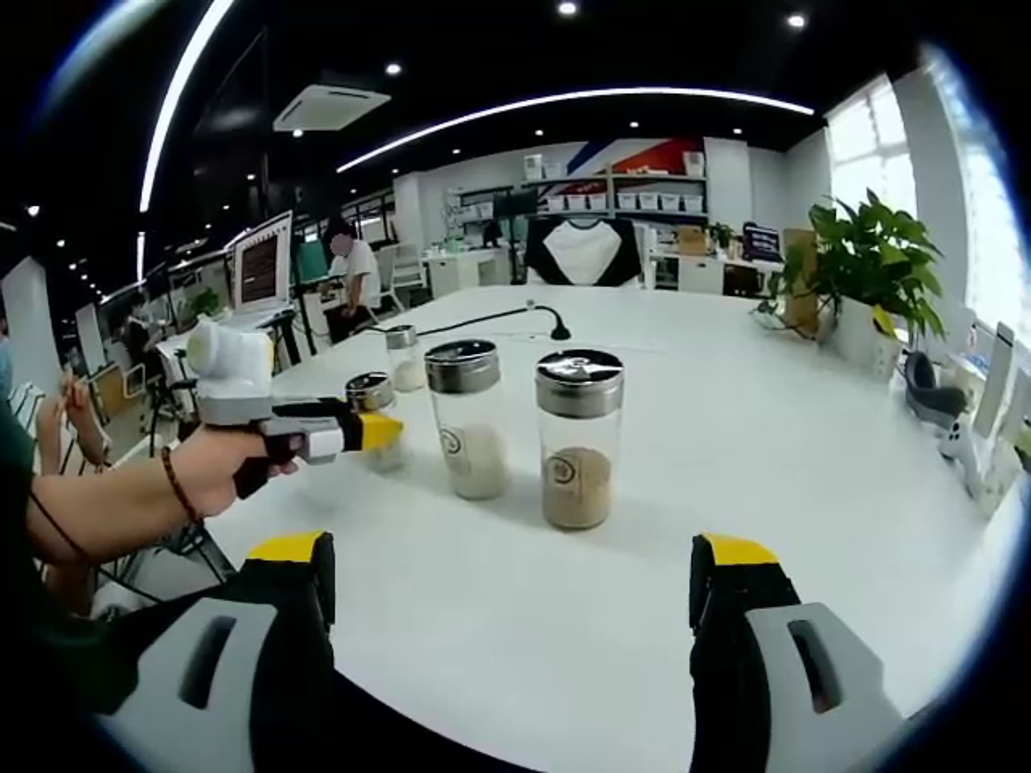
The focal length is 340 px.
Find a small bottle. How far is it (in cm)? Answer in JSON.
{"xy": [403, 338], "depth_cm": 44.3}
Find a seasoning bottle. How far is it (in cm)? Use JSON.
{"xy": [577, 379], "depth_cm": 18.4}
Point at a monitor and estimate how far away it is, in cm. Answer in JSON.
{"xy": [263, 250], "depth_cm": 66.8}
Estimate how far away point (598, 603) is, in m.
0.173
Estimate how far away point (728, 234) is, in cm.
235.9
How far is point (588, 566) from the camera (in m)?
0.201
